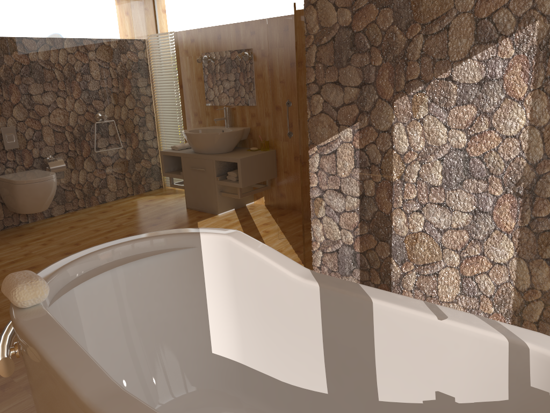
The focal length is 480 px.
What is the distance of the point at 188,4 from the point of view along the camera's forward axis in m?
5.02

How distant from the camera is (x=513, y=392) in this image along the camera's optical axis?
4.08 feet

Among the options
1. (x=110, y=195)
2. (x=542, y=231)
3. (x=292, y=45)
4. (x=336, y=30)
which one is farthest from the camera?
(x=110, y=195)

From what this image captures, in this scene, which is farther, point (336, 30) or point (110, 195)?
point (110, 195)

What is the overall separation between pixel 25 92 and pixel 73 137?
605 millimetres

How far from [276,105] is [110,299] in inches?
82.8

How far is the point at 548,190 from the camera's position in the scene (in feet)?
6.62

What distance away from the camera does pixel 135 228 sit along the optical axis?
4.28 metres

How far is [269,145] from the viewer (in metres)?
4.59

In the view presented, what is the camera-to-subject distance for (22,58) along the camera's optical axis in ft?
14.3

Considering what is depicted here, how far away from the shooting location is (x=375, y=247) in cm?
263

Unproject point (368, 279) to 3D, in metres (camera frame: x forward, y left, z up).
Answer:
(2.72, -0.53, -0.42)

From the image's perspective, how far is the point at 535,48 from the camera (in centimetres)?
192

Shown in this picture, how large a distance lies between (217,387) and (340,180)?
1307 mm

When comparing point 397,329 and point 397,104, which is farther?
point 397,104

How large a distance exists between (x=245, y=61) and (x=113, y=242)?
311cm

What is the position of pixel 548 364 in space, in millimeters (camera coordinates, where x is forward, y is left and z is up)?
(1166, -669, -387)

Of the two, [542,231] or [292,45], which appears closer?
[542,231]

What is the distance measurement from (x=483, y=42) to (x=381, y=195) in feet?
2.87

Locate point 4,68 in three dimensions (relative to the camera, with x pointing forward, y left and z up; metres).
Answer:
(4.25, 2.42, 1.23)

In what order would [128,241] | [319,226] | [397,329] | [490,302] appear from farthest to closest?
[319,226] > [490,302] > [128,241] > [397,329]

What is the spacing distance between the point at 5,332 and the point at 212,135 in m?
3.13

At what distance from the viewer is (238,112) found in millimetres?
4739
